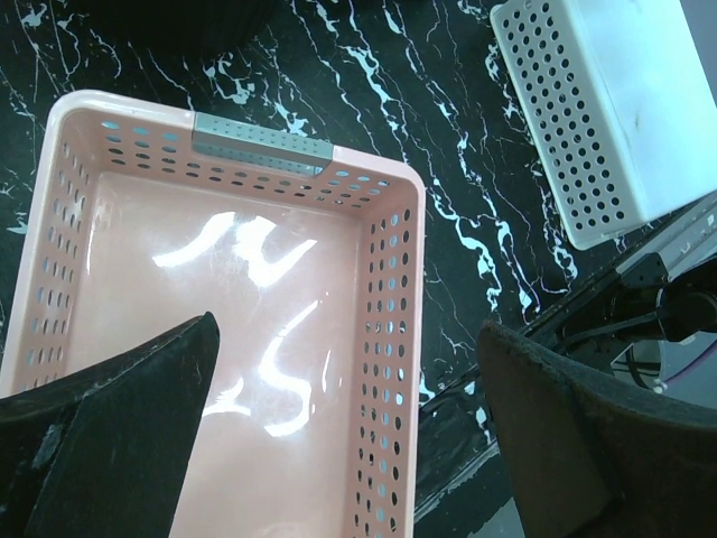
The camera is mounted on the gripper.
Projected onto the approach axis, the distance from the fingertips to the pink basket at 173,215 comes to 14.2 centimetres.
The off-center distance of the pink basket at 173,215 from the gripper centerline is 12.2 centimetres to the left.
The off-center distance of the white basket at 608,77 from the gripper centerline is 25.2 centimetres to the right.
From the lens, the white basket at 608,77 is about 42.4 centimetres away.
